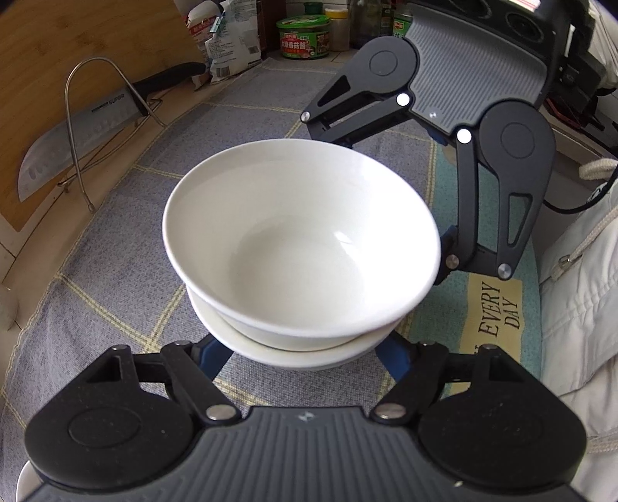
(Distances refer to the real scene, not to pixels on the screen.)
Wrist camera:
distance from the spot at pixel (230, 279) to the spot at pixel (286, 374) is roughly 7.4 cm
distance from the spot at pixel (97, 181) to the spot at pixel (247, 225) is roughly 27.4 cm
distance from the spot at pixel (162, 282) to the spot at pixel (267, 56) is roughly 51.1 cm
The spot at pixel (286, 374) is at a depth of 16.7 cm.
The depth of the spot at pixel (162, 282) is 20.3 cm.
